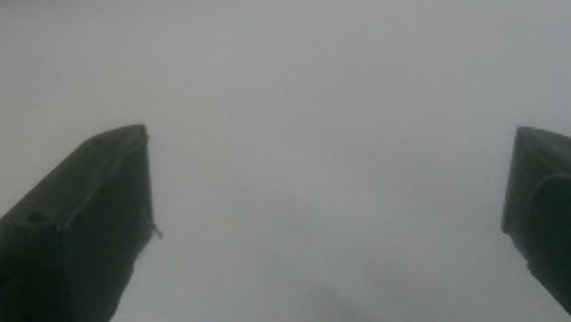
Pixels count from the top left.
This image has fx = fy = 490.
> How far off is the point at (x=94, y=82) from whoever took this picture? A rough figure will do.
The z-distance from the camera to the point at (x=94, y=82) is 23 cm.
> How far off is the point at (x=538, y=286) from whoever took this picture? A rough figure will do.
The z-distance from the camera to the point at (x=538, y=286) is 15 cm.
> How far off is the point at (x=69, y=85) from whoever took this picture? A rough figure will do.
The z-distance from the camera to the point at (x=69, y=85) is 23 cm.
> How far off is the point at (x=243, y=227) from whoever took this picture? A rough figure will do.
The z-distance from the camera to the point at (x=243, y=227) is 17 cm.
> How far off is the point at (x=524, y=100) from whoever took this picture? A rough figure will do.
The z-distance from the camera to the point at (x=524, y=100) is 20 cm.
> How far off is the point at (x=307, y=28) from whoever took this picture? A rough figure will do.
The z-distance from the camera to the point at (x=307, y=28) is 24 cm.
